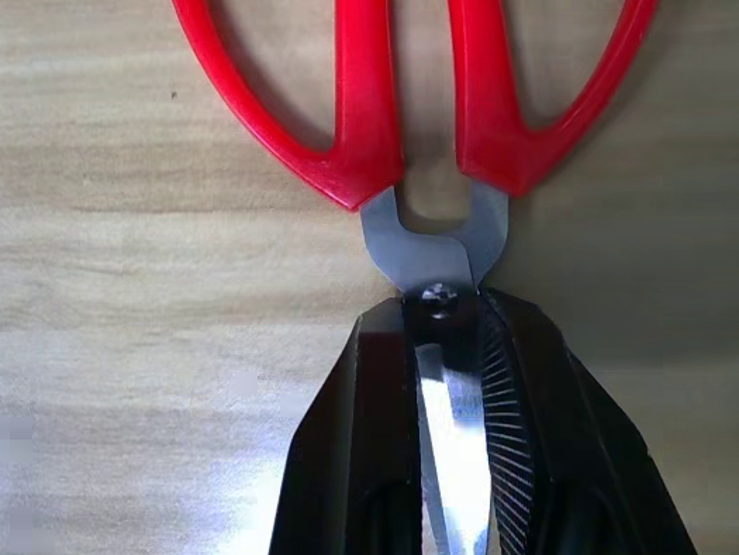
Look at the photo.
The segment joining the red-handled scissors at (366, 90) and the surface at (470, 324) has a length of 0.05 m.
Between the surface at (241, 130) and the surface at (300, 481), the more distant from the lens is the surface at (241, 130).
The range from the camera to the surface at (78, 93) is 0.11 m.
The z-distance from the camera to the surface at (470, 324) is 0.10 m.
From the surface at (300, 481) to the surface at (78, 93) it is 0.09 m.
